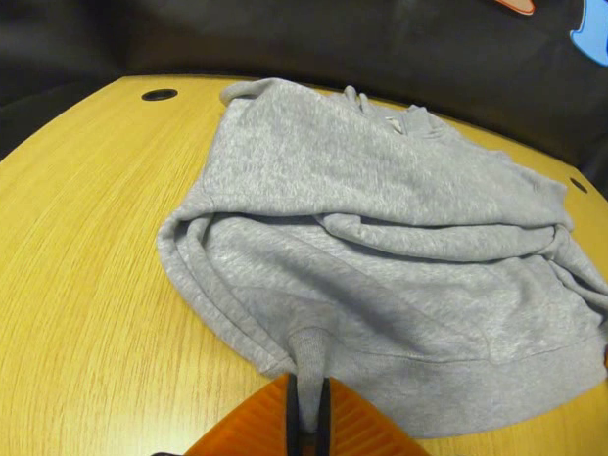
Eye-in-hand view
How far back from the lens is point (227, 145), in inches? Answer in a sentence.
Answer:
In this image, the depth of point (227, 145) is roughly 9.3 in.
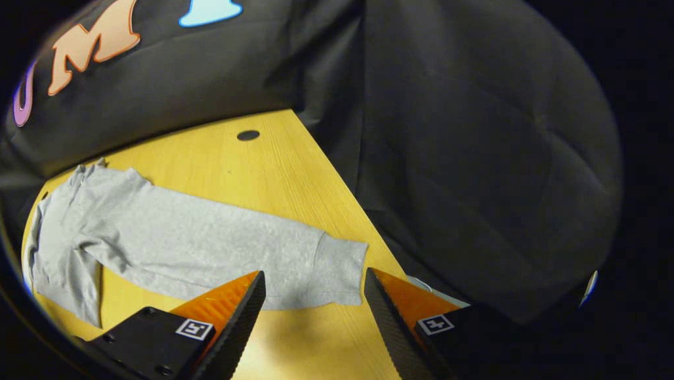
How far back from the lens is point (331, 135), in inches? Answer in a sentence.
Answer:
In this image, the depth of point (331, 135) is roughly 30.8 in.
